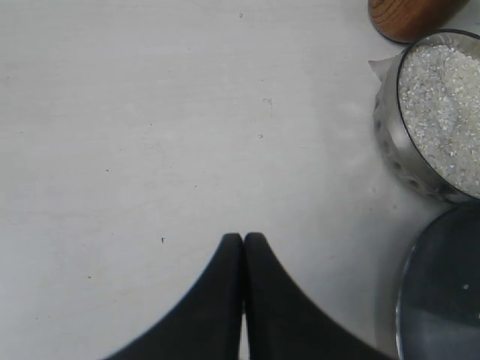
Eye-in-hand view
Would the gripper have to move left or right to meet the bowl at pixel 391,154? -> right
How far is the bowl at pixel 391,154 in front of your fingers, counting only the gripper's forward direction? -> ~16.7 cm
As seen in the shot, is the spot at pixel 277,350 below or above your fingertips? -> below
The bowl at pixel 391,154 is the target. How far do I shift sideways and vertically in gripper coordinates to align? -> 11.5 cm to the right, then 2.1 cm down
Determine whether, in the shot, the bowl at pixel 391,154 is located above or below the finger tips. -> above
